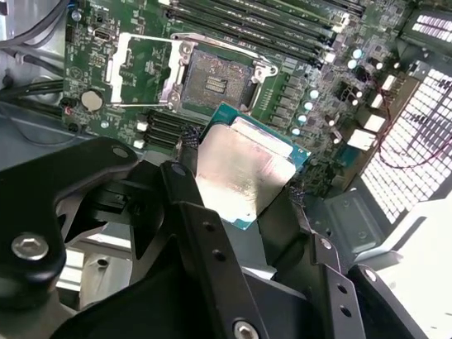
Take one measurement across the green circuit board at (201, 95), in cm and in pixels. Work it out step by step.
Real span: about 27.0 cm
Opposite edges: (64, 95), (339, 95)
Span in pixels = 339 - 64 = 275 px
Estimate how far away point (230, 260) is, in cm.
7.9
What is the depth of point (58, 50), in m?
0.314
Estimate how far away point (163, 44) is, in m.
0.295
